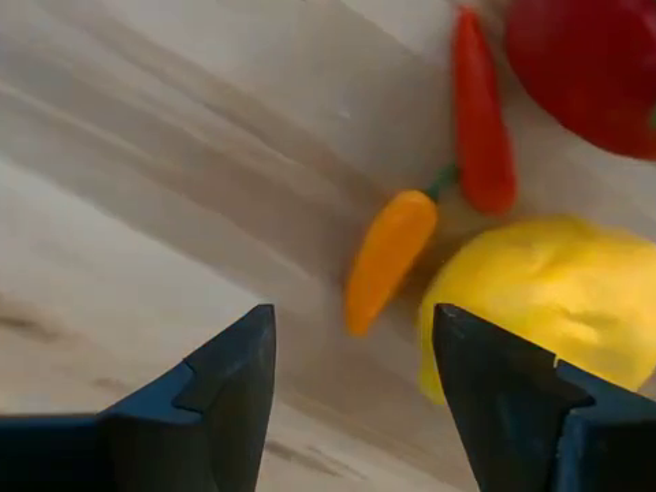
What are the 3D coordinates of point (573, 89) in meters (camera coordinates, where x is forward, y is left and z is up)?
(0.094, -0.052, 0.033)

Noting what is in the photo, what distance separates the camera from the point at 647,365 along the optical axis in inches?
4.56

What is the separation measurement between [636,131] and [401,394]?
0.356 feet

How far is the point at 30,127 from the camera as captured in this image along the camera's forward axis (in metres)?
0.128

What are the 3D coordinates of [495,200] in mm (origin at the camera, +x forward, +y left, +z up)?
(130, -49, 13)

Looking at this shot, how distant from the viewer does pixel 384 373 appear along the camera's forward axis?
0.510ft

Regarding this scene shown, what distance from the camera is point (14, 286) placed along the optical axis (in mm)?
142

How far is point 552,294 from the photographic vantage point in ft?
0.367

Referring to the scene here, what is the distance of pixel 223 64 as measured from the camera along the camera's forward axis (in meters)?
0.124

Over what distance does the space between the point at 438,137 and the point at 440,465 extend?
122 millimetres

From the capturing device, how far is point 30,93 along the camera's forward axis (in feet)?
0.409

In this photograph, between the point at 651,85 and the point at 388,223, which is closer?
the point at 651,85

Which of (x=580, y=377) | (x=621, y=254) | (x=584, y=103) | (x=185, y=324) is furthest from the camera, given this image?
(x=185, y=324)

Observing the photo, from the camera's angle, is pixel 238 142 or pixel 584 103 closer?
pixel 584 103

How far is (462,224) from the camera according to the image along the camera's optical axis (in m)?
0.139

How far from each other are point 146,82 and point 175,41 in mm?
14

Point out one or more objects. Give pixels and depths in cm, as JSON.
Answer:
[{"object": "red fruit", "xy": [621, 62], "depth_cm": 8.2}, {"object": "yellow fruit", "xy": [566, 304], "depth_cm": 11.2}, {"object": "small orange pepper", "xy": [384, 257], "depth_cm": 13.3}]

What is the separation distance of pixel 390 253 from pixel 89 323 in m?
0.103
